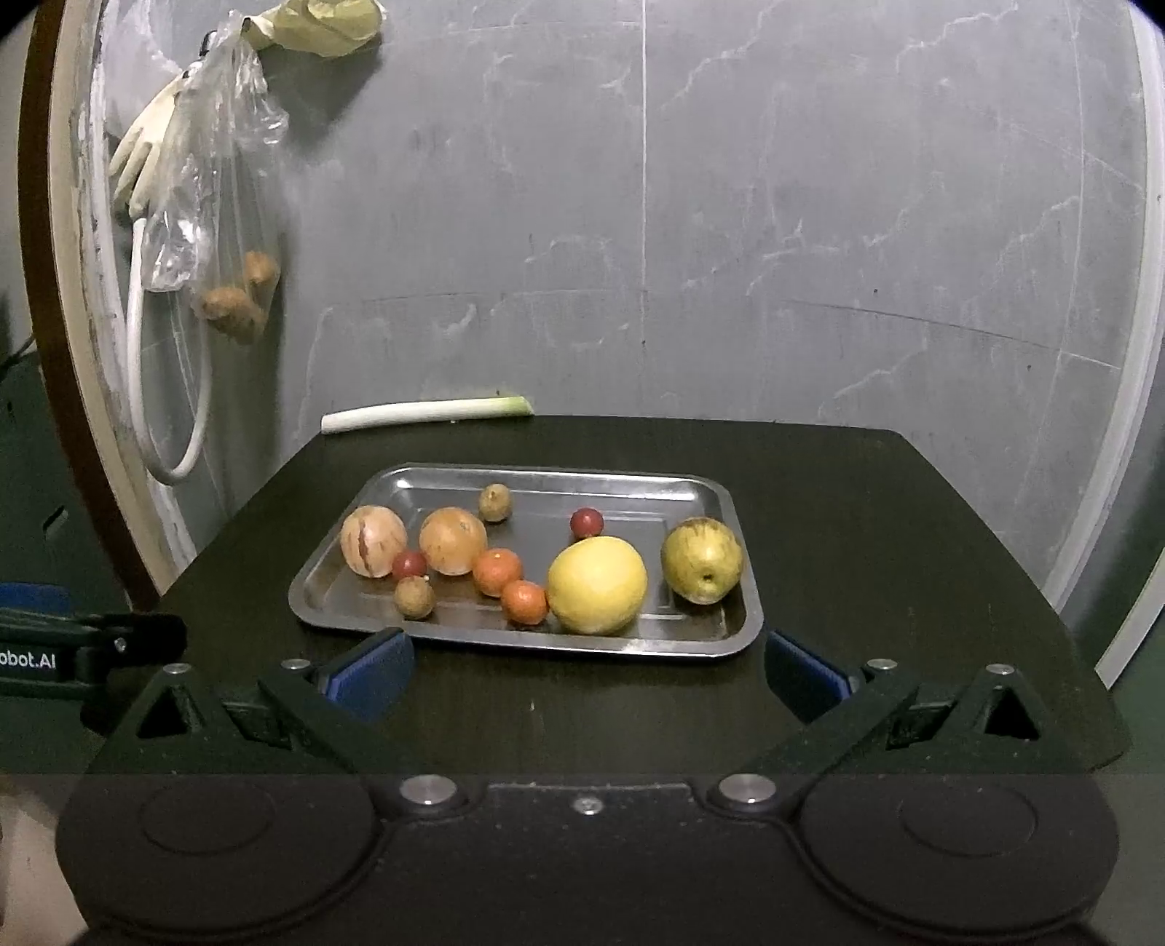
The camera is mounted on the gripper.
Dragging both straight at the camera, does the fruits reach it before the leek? yes
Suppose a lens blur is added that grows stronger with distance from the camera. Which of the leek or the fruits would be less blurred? the fruits
